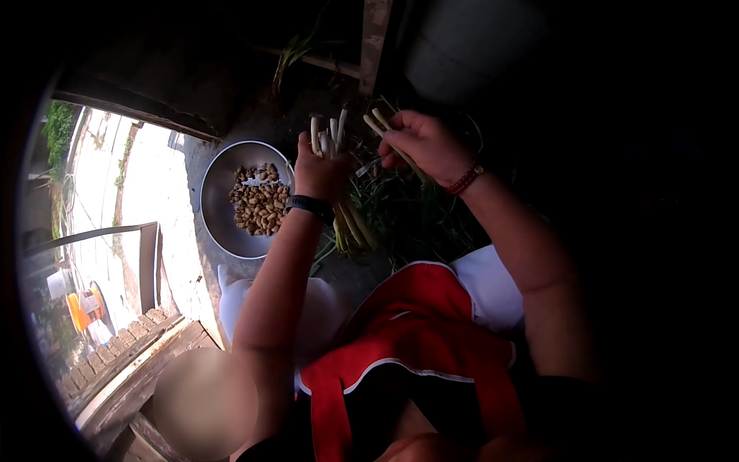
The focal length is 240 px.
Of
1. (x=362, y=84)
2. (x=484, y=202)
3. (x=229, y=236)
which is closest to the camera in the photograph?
(x=484, y=202)

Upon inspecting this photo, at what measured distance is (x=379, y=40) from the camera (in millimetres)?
310

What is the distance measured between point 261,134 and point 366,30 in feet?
1.415

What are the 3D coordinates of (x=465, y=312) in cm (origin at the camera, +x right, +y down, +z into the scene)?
(14.3, 13.6, 37.6)

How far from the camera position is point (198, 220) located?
59.5 cm

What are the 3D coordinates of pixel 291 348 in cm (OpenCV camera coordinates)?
(-12.3, 15.3, 27.2)

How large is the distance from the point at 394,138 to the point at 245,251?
532 millimetres

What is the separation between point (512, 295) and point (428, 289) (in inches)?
6.53

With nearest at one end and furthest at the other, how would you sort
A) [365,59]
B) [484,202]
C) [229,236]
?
1. [484,202]
2. [365,59]
3. [229,236]

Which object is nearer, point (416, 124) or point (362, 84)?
point (416, 124)

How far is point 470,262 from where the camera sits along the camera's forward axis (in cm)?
41.4

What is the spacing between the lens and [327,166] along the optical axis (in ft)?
0.944

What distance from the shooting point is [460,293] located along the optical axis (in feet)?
1.292

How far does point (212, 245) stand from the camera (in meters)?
0.611

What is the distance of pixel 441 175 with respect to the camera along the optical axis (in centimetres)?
25.8

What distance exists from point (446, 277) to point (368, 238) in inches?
6.57

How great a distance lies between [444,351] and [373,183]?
48.1cm

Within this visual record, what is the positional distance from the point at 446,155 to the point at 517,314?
11.15 inches

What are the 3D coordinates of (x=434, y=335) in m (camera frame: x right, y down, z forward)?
(0.056, 0.109, 0.233)

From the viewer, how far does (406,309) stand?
0.434 meters

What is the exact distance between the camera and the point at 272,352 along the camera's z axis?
9.34 inches

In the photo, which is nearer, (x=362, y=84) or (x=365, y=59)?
(x=365, y=59)
